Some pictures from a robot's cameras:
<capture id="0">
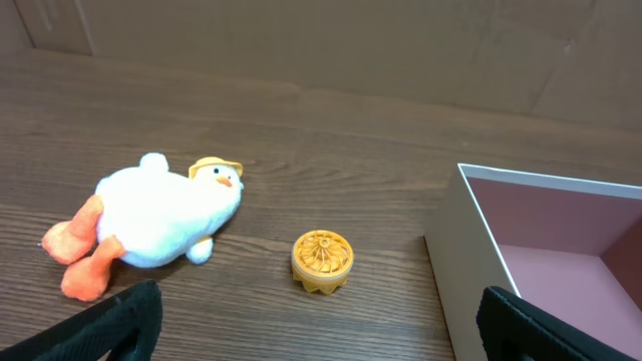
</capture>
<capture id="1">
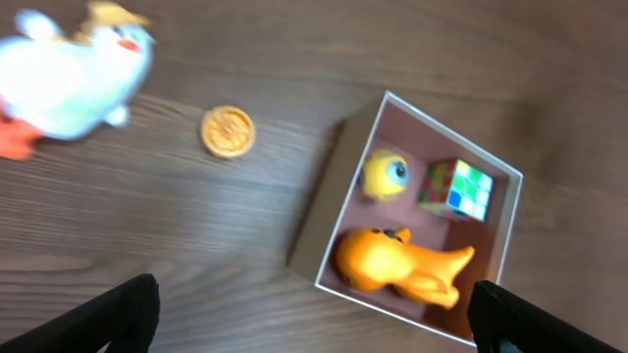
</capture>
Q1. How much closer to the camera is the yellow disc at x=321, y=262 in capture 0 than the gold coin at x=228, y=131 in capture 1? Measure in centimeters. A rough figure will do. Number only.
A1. 5

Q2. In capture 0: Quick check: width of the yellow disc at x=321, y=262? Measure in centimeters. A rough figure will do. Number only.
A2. 5

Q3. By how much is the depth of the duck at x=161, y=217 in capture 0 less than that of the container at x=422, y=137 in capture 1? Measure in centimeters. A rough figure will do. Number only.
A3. 12

